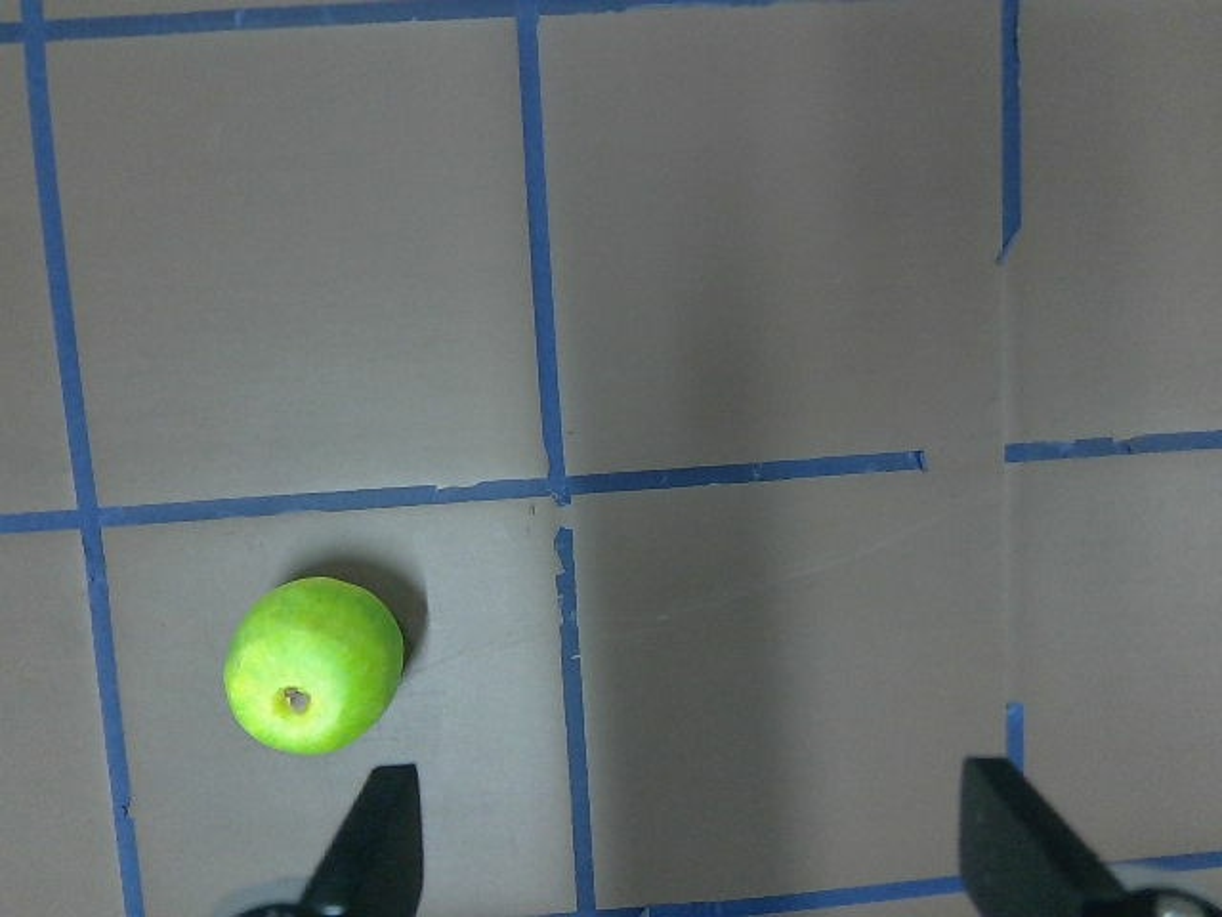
Input: Planning a pinch grasp on the apple: how wide is it? Use a full sentence.
Output: The apple is approximately 78 millimeters in width.
Input: For this image, determine the depth of the apple. Use a full sentence.
Output: In this image, the depth of the apple is roughly 402 millimeters.
